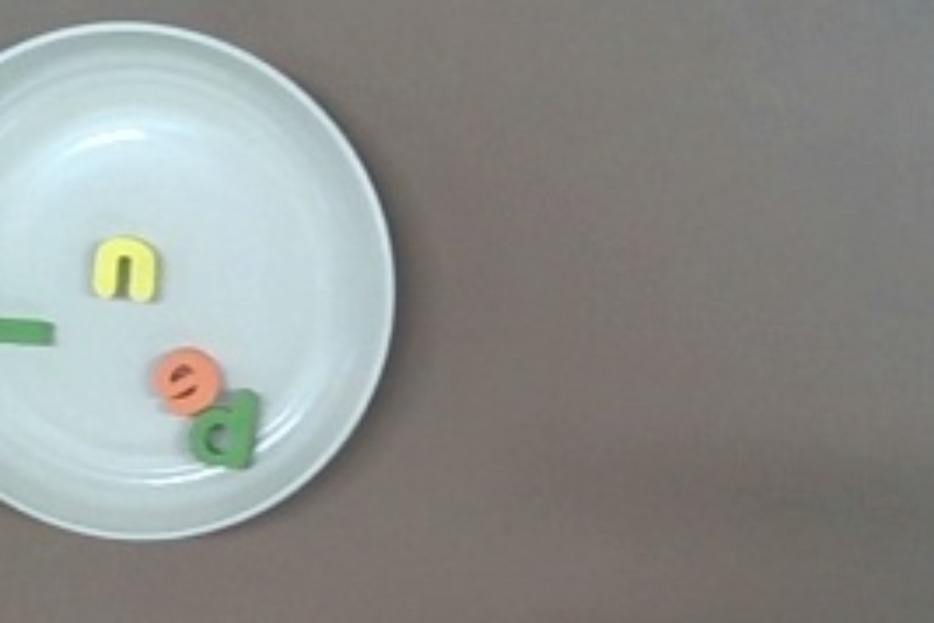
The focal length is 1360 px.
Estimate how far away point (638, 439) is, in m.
0.563
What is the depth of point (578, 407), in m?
0.559
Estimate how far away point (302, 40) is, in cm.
51.9
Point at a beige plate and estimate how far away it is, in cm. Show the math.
Position in the image: (120, 127)
Endpoints: (134, 26), (134, 540)
Span in the image = 540 - 26 = 514 px
Physical span ≈ 20.0 cm
Depth = focal length * physical span / span in the image = 1360 * 20.0 / 514 = 52.9 cm
